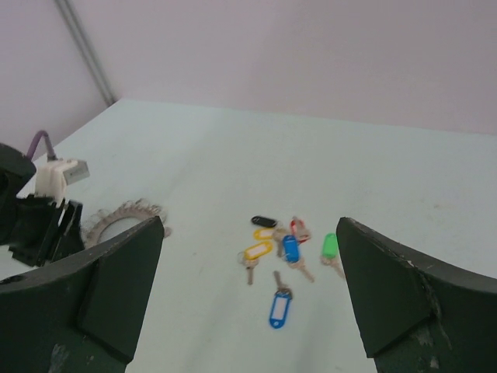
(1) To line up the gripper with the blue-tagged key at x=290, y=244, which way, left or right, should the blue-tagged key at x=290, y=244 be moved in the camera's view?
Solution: left
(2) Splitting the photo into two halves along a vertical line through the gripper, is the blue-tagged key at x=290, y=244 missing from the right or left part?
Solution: left
